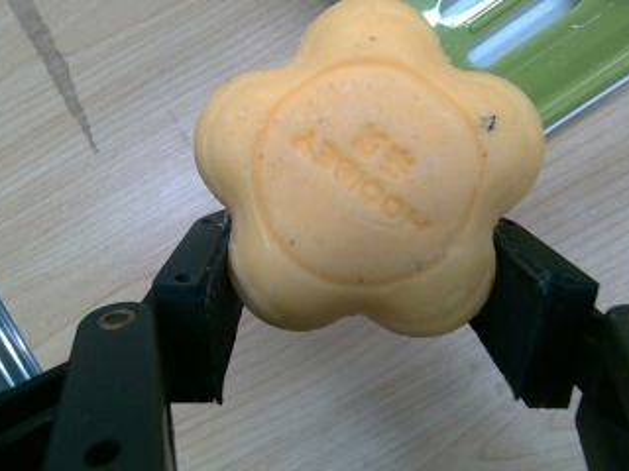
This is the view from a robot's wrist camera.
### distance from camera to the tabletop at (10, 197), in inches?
7.0 inches

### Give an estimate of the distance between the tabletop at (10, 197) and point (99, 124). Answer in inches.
2.0 inches

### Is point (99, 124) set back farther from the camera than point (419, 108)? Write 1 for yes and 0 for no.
1

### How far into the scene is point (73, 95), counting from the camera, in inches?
6.8 inches

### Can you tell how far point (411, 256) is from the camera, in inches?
2.4 inches

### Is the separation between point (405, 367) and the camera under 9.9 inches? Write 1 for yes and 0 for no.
1

